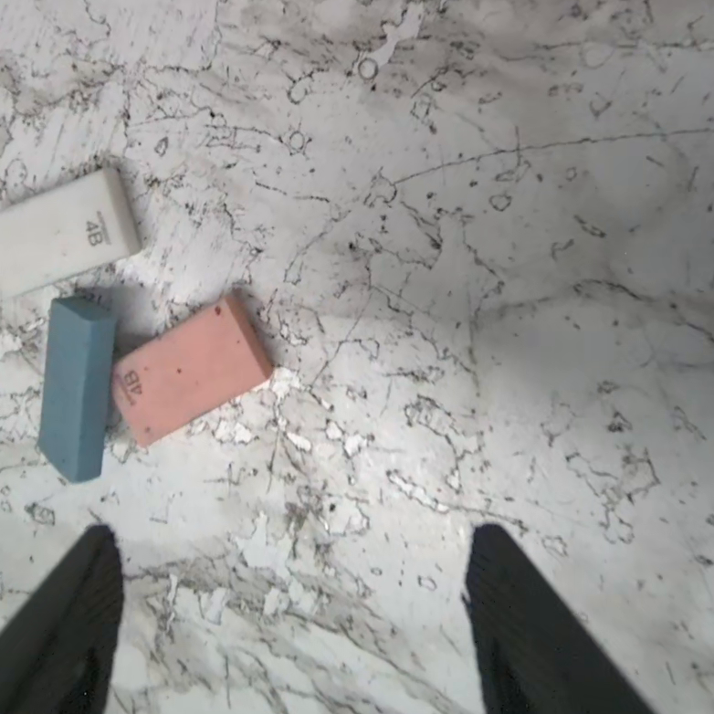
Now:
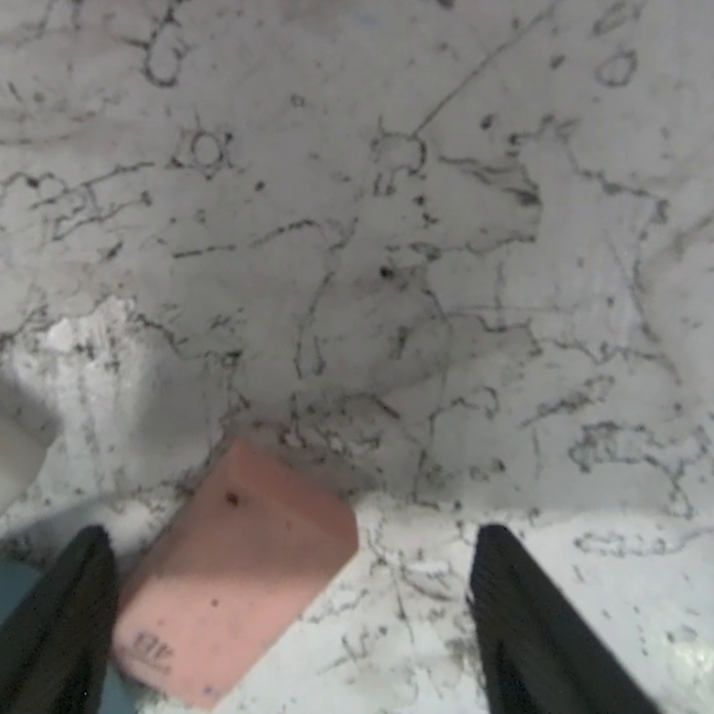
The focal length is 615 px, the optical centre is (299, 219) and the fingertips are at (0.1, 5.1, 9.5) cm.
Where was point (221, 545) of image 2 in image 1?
[199, 336]
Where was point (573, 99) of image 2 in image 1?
[474, 206]
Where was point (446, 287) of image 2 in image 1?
[378, 271]
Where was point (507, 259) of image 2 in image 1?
[413, 272]
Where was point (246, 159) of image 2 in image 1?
[312, 154]
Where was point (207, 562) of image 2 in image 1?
[187, 342]
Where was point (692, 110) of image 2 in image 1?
[530, 241]
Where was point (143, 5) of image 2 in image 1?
[302, 64]
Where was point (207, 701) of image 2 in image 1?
[143, 439]
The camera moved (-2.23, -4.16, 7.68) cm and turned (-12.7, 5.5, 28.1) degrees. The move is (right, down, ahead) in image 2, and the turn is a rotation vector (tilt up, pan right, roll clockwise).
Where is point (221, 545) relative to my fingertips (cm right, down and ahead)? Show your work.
Same point in image 1: (199, 336)
Lens distortion: small
Without the rotation = (199, 336) rotated by (12.7, -5.5, -28.1) degrees = (177, 251)
Shift in y = 251 - 545 = -294 px
Pixels from centre = 251 - 219 = 32 px
Depth = (focal length * move down - pixels from centre * move ahead) / shift = (615 * (-4.16) - 32 * 7.68) / (-294) = (-2558.4 - 245.76) / (-294) = -2804.16 / (-294) = 9.5 cm
Right of the camera ≈ -1.2 cm
Down from the camera ≈ 4.7 cm
From the fingertips = (right, down, depth) - fingertips = (-1.2, 4.7, 9.5) - (0.1, 5.1, 9.5) = (-1.3, -0.4, 0.0) cm
Is that point where the fingertips would close? yes
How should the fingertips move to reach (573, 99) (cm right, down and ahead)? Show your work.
Same point in image 1: (474, 206)
Lens distortion: small
Without the rotation = (474, 206) rotated by (12.7, -5.5, -28.1) degrees = (359, 4)
Shift in x = 359 - 573 = -214 px
Pixels from centre = 359 - 299 = 60 px
Depth = (focal length * move right - pixels from centre * move ahead) / shift = (615 * (-2.23) - 60 * 7.68) / (-214) = (-1371.45 - 460.8) / (-214) = -1832.25 / (-214) = 8.6 cm
Right of the camera = (x - centre x) * depth / focal length = (573 - 299) * 8.6 / 615 = 3.8 cm
Down from the camera = (y - centre y) * depth / focal length = (99 - 219) * 8.6 / 615 = -1.7 cm
From the fingertips = (right, down, depth) - fingertips = (3.8, -1.7, 8.6) - (0.1, 5.1, 9.5) = (3.7, -6.8, -0.9) cm
Is that point where the fingertips would close? no
